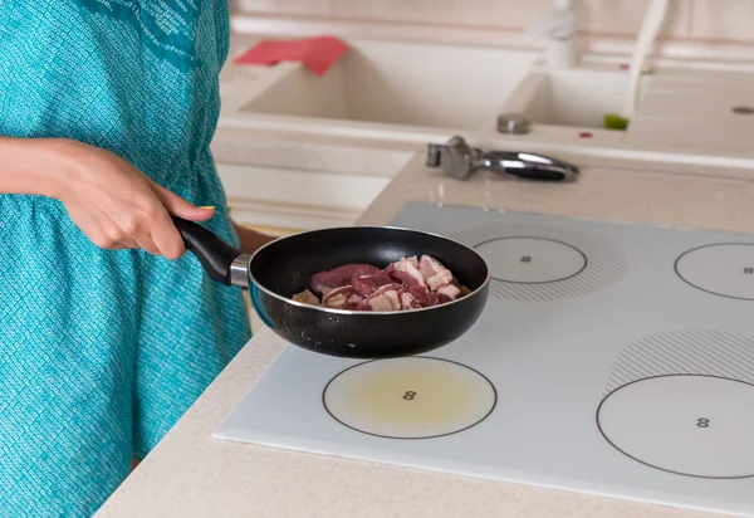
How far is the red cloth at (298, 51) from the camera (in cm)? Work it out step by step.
Edges: (233, 61), (344, 53)
Actual size: about 19.7 cm
Size in pixels = sqrt((344 - 233)^2 + (61 - 53)^2) = 111 px
Focal length: about 1010 px
Distance from the camera = focal length * actual size / size in pixels = 1010 * 19.7 / 111 = 179.3 cm
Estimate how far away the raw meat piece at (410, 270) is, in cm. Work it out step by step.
Edges: (393, 264), (424, 285)
Actual size: about 3.1 cm
Size in pixels = sqrt((424 - 393)^2 + (285 - 264)^2) = 37 px
Distance from the camera = focal length * actual size / size in pixels = 1010 * 3.1 / 37 = 84.6 cm
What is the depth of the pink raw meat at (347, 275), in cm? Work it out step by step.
Edges: (310, 288), (378, 268)
Actual size: about 5.9 cm
Size in pixels = sqrt((378 - 310)^2 + (288 - 268)^2) = 71 px
Distance from the camera = focal length * actual size / size in pixels = 1010 * 5.9 / 71 = 83.9 cm
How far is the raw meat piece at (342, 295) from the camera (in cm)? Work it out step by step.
Edges: (321, 298), (362, 298)
Actual size: about 3.2 cm
Size in pixels = 362 - 321 = 41 px
Distance from the camera = focal length * actual size / size in pixels = 1010 * 3.2 / 41 = 78.8 cm
